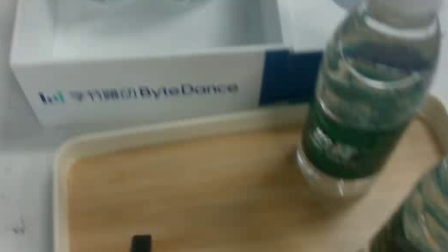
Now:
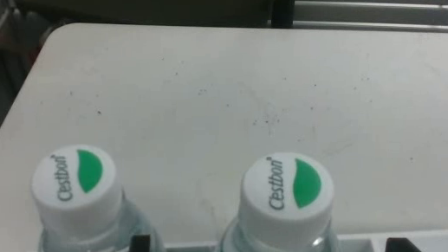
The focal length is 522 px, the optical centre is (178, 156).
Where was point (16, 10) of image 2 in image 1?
out of view
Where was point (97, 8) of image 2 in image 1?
out of view
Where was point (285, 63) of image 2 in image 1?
out of view
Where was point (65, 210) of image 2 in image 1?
out of view
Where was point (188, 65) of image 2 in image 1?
out of view
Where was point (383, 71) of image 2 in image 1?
out of view
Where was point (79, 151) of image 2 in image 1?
out of view
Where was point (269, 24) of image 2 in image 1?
out of view
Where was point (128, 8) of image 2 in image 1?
out of view
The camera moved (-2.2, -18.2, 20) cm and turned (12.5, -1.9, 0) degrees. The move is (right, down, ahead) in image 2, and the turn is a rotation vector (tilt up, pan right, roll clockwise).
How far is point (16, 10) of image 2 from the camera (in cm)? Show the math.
Match in image 1: out of view, so can't triangulate
Estimated depth ~ 76.8 cm
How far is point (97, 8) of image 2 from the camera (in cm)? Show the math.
Match in image 1: out of view, so can't triangulate
Estimated depth ~ 63.2 cm
